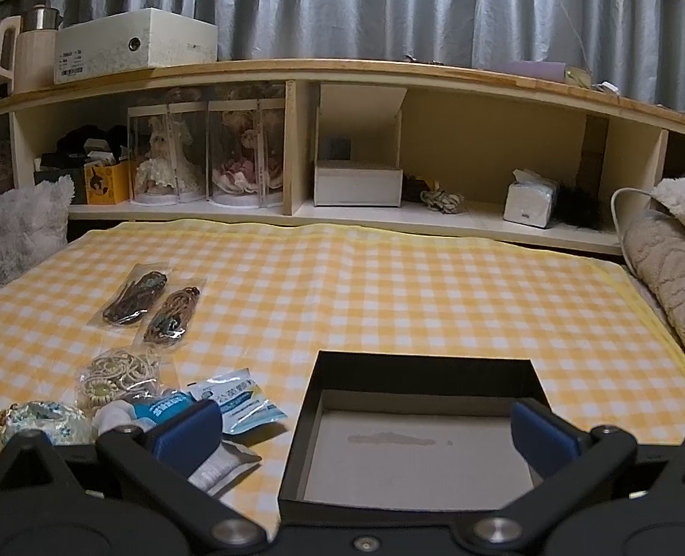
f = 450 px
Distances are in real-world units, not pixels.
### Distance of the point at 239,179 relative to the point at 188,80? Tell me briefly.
Estimated: 0.225 metres.

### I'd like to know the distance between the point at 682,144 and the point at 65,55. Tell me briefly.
Just about 1.339 metres.

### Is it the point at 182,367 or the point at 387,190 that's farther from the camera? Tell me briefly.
Farther: the point at 387,190

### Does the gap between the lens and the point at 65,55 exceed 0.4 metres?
yes

